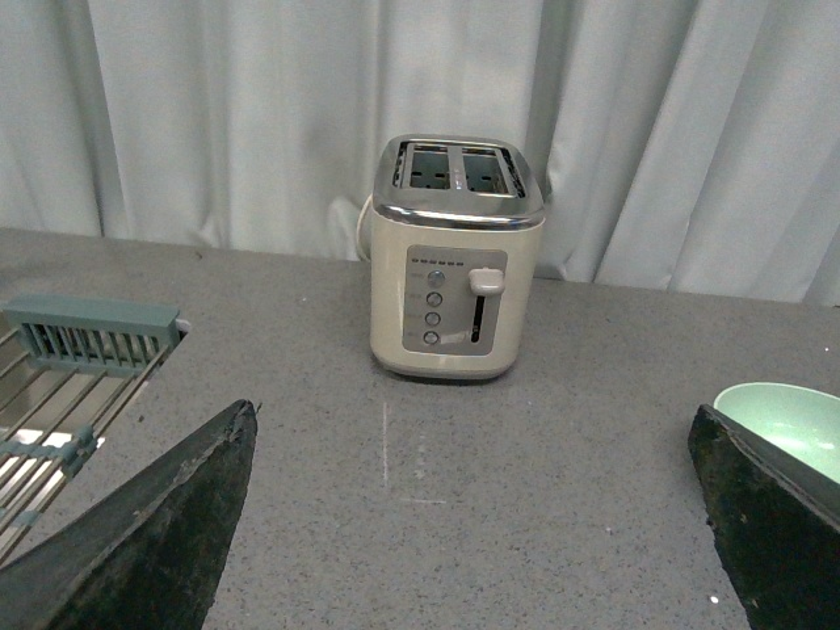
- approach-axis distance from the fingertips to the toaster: 325 mm.
